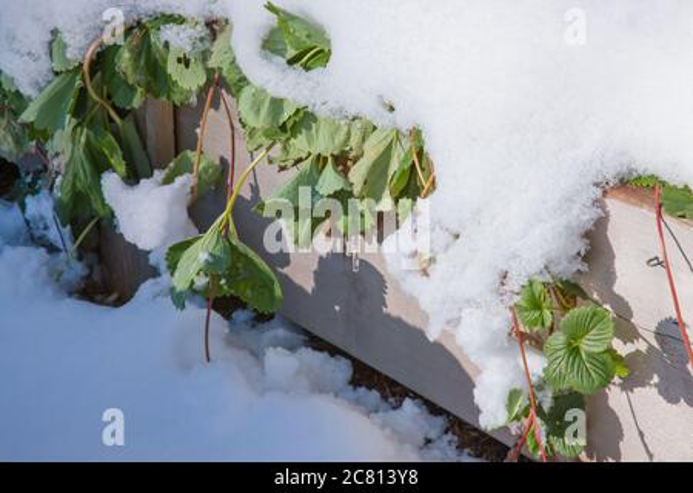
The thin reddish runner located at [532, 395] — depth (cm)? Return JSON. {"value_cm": 98.3}
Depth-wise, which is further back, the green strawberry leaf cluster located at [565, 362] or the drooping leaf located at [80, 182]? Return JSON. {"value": "drooping leaf"}
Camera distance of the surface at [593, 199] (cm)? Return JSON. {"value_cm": 93.9}
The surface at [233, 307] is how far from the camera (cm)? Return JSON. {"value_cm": 136.4}
